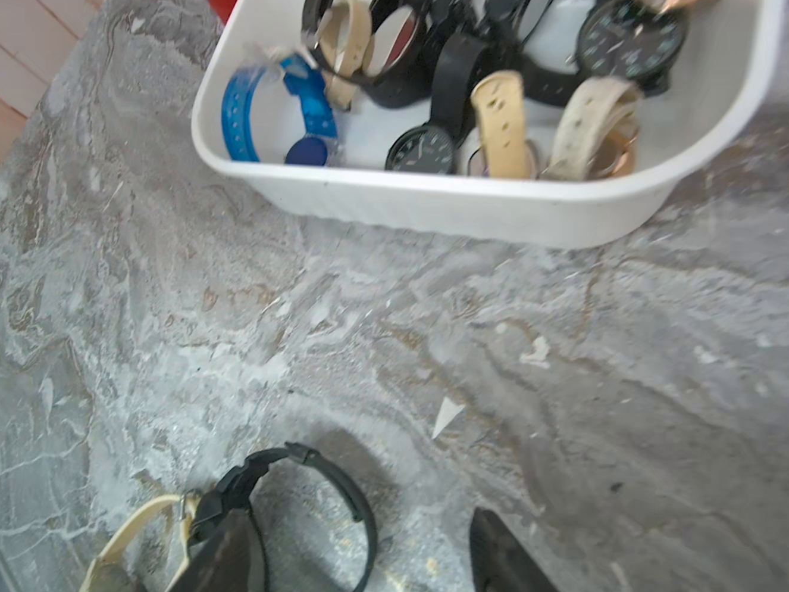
If the photo were rotated 90 degrees clockwise, which would be further left: the blue watch near (310, 152) or the black-dial watch near (631, 40)?
the blue watch

The arm nudges the black-dial watch near (631, 40) directly toward the blue watch near (310, 152). In which image direction does the black-dial watch near (631, 40) move, left or right?
left

From the camera's spot, on which side of the blue watch near (310, 152) should I tell someone to look for the black-dial watch near (631, 40), right or left?
right

